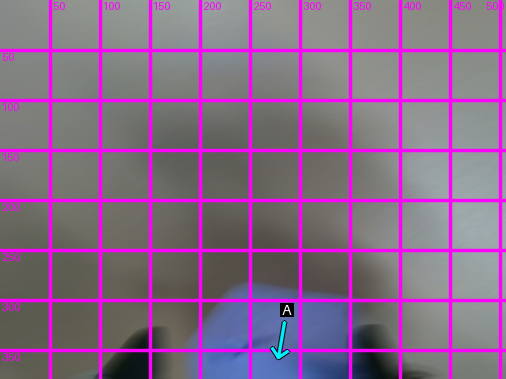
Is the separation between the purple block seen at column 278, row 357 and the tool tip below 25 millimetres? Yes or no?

no

